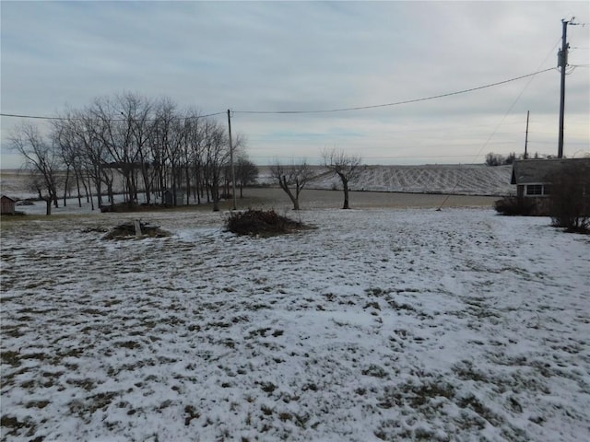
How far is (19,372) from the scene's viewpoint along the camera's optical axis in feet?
11.9

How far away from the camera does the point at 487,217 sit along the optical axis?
18.6 meters

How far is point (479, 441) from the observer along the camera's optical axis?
8.65 ft

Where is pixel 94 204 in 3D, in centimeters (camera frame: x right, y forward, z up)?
(-3025, 5412, 243)

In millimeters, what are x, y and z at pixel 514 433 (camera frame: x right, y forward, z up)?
(1661, 2711, -1606)

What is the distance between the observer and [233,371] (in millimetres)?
3617

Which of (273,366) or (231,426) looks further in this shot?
(273,366)

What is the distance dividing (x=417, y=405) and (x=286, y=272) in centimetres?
446

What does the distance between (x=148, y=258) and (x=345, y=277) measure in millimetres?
5149

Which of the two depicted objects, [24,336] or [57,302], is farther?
[57,302]

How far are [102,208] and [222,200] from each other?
818 inches

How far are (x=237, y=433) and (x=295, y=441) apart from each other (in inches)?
18.2

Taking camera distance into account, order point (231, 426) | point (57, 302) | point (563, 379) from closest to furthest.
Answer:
1. point (231, 426)
2. point (563, 379)
3. point (57, 302)

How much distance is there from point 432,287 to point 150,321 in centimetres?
447

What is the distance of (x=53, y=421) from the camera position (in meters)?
2.91

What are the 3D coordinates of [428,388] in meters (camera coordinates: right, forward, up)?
(1.22, 3.30, -1.54)

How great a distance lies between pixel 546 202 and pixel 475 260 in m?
10.7

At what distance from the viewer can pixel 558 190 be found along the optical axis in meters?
12.5

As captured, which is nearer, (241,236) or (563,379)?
(563,379)

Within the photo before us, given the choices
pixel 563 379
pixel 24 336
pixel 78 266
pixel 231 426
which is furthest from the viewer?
pixel 78 266

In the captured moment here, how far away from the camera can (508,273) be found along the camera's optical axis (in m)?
6.90

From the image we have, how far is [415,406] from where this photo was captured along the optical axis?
3047 millimetres

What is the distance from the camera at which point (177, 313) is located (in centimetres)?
513
